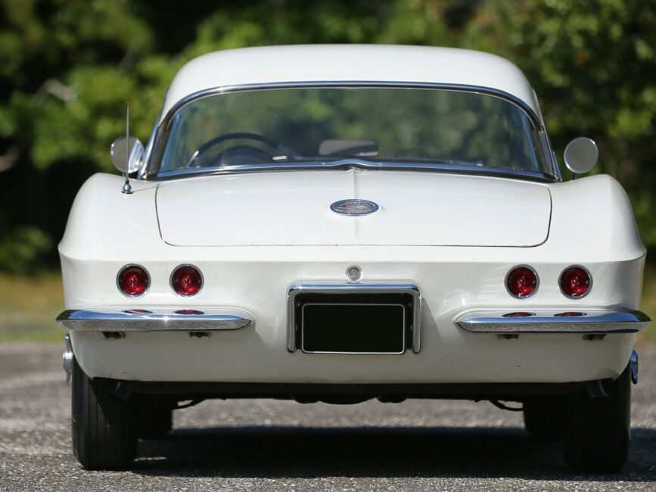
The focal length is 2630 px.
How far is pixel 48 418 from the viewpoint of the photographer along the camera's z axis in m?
14.8

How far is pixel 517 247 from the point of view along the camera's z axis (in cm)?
921

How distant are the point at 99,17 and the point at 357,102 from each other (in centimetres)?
474

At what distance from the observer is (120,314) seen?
29.8 ft

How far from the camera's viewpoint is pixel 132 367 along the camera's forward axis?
366 inches

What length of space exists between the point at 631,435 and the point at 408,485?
4006mm

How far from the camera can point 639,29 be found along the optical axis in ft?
99.5

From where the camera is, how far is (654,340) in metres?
28.6

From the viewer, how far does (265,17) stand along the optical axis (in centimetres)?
4942

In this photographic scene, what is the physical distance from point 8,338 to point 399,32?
18539mm

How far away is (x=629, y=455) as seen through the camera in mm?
11770

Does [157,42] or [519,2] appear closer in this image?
[519,2]

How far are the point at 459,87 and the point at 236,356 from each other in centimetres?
277

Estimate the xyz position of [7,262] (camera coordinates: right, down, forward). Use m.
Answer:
(-5.84, 0.30, 47.96)

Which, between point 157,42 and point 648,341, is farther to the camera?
point 157,42

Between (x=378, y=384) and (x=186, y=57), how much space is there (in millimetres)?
37231

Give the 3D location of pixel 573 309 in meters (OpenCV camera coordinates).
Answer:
(0.86, 0.22, 9.17)

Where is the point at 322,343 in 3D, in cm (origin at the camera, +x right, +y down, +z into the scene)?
(-2, 34, 906)

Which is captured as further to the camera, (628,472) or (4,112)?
(4,112)

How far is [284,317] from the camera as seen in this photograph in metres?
9.06

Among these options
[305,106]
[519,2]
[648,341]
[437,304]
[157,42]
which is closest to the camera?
[437,304]

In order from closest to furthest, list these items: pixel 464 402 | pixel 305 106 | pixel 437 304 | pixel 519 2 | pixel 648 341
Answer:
1. pixel 437 304
2. pixel 464 402
3. pixel 648 341
4. pixel 519 2
5. pixel 305 106

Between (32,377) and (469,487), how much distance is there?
1160 cm
